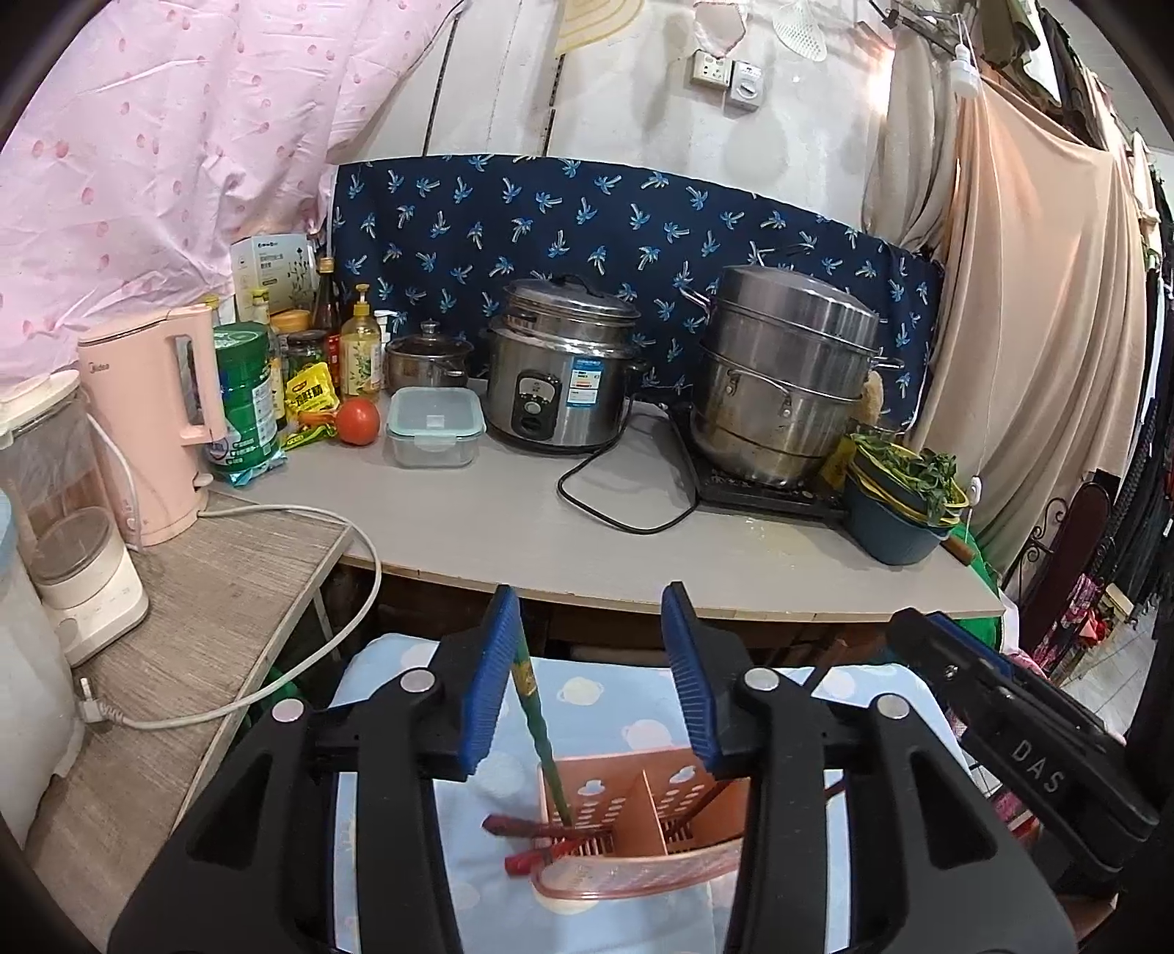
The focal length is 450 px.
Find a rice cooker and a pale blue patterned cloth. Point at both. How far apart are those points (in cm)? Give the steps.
Rice cooker: at (560, 366), depth ≈ 65.9 cm
Pale blue patterned cloth: at (616, 704), depth ≈ 38.5 cm
Offset across the image ≈ 38.4 cm
Depth offset = 65.9 - 38.5 = 27.4 cm
Distance = sqrt(offset across the image^2 + depth offset^2) = sqrt(38.4^2 + 27.4^2) = 47.2 cm
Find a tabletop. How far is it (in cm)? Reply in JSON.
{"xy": [587, 529], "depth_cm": 57.9}
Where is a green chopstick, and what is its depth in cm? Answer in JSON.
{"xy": [539, 722], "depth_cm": 17.8}
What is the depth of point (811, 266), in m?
0.830
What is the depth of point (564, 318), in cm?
64.6
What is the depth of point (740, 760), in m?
0.065
